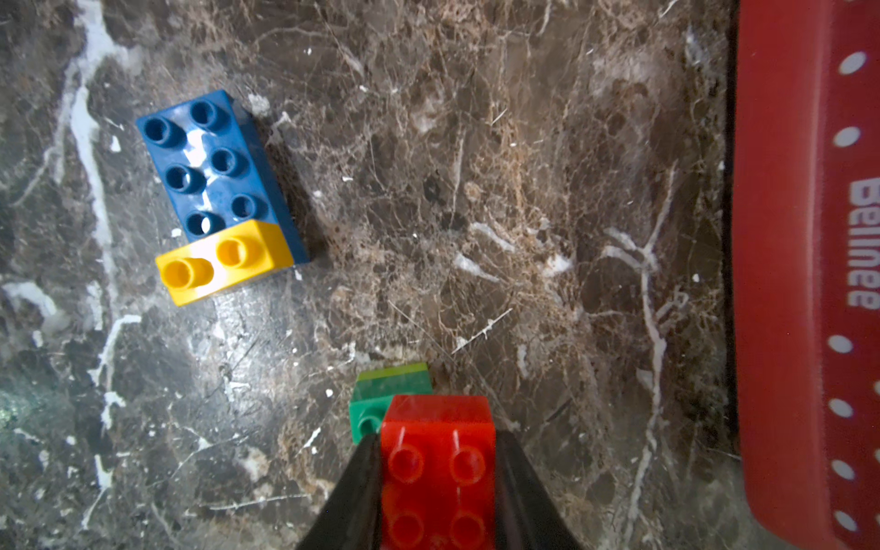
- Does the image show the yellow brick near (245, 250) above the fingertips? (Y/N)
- Y.
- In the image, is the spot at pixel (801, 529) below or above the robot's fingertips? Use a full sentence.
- The spot at pixel (801, 529) appears below the robot's fingertips in the image.
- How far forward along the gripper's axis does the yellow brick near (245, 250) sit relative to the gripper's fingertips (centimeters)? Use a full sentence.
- To be level with the yellow brick near (245, 250), the gripper must still advance 2 centimeters.
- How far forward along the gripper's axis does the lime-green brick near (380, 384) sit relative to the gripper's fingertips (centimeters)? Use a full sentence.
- To be level with the lime-green brick near (380, 384), the gripper must still advance 3 centimeters.
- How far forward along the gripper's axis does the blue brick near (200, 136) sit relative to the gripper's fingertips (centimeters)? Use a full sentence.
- To be level with the blue brick near (200, 136), the gripper must still advance 6 centimeters.
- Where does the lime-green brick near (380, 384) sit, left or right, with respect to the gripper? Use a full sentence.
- With respect to the fingers, the lime-green brick near (380, 384) is located on the left.
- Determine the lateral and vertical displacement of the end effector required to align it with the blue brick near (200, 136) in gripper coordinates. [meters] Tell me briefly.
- It's 0.09 meters left and 0.08 meters up.
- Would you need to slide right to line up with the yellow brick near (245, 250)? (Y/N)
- N
